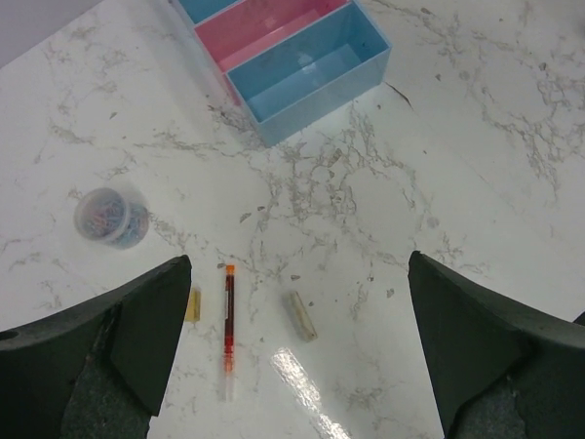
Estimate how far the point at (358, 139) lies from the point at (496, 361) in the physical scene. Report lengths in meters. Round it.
0.40 m.
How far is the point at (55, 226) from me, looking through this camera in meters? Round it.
0.47 m.
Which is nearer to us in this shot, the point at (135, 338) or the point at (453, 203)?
The point at (135, 338).
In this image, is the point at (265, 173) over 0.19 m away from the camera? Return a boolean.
True
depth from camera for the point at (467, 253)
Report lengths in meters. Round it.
0.41 m.
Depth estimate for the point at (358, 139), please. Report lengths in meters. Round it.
0.46 m.
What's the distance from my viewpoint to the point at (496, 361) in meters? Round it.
0.08 m.
